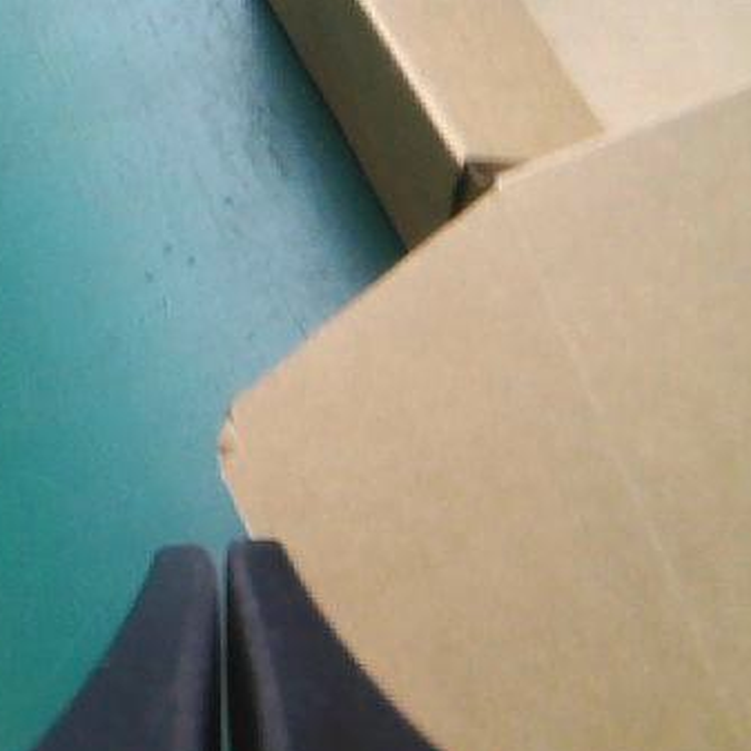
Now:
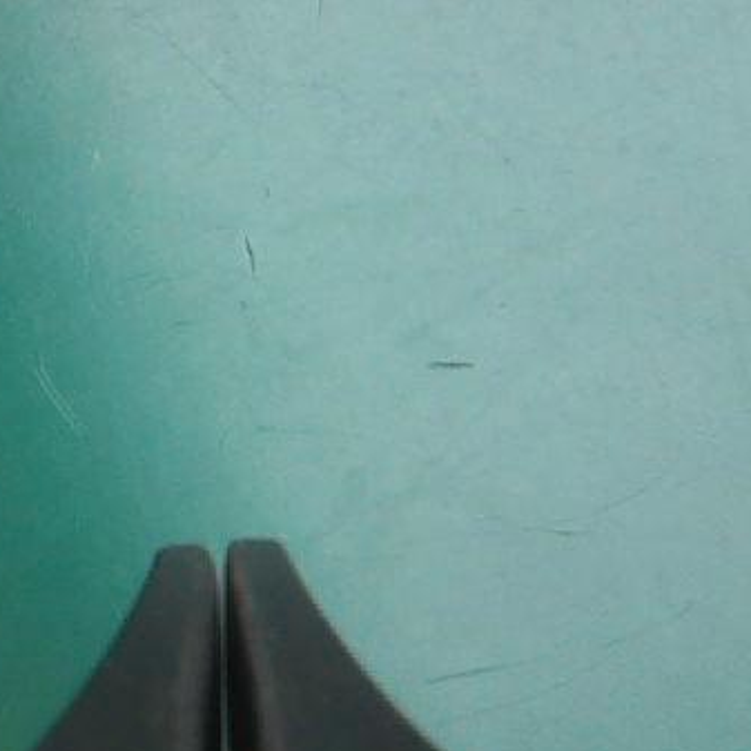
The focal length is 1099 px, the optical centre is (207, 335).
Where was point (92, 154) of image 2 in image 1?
hidden
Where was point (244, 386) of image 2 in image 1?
hidden
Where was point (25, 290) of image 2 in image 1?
hidden
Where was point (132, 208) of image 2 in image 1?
hidden
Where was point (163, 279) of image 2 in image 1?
hidden
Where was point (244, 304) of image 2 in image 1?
hidden
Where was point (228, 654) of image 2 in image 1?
on the gripper
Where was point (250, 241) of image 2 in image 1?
hidden
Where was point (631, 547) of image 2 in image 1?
out of view
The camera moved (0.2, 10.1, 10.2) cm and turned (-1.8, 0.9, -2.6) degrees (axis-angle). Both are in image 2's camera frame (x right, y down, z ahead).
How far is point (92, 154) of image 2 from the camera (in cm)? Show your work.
Match in image 1: hidden, so can't triangulate
Depth by eye ≈ 24.7 cm
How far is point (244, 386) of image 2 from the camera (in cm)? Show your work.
Match in image 1: hidden, so can't triangulate
Depth by eye ≈ 22.7 cm
